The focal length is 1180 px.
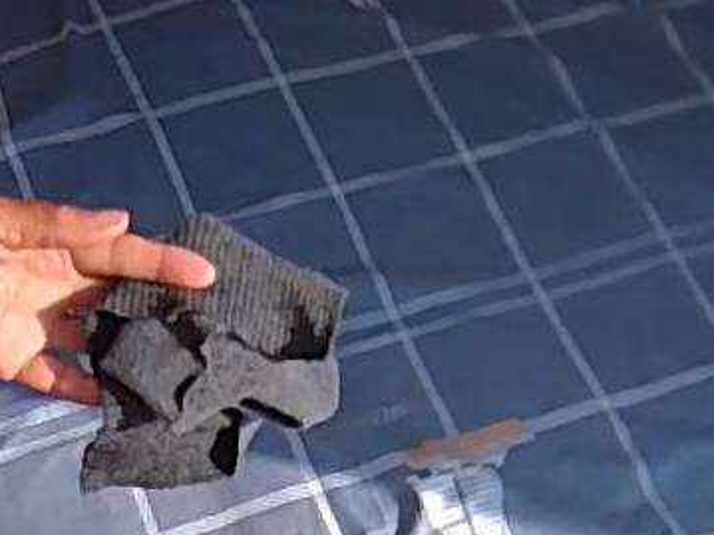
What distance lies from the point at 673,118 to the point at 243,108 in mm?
389

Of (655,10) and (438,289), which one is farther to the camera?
(655,10)

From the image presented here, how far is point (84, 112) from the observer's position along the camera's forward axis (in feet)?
3.386

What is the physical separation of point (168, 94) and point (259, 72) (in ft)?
0.296

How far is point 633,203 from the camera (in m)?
1.068

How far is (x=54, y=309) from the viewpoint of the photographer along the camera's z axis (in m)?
0.520

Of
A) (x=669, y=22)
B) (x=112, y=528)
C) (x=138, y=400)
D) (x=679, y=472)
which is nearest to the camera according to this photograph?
(x=138, y=400)

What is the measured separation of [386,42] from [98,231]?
0.695 metres

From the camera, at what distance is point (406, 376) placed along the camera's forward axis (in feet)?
3.077

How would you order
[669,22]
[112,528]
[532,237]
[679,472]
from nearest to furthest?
[112,528]
[679,472]
[532,237]
[669,22]

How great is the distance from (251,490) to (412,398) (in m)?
0.147

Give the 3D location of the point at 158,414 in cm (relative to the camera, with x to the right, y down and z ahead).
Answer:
(-8.5, 6.3, 50.0)

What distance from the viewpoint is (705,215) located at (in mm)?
1067

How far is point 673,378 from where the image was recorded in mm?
984

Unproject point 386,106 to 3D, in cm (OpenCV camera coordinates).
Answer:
(2.4, -14.3, 108.4)

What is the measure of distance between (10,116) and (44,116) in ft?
0.099

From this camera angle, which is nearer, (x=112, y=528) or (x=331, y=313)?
(x=331, y=313)

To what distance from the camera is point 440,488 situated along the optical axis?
2.895 feet

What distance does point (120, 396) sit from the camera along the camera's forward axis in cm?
49.6

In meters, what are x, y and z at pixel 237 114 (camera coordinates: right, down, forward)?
(-0.106, -0.134, 1.052)

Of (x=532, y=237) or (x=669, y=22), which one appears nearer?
(x=532, y=237)

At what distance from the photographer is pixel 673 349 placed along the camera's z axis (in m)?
0.996

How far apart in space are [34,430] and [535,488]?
381mm
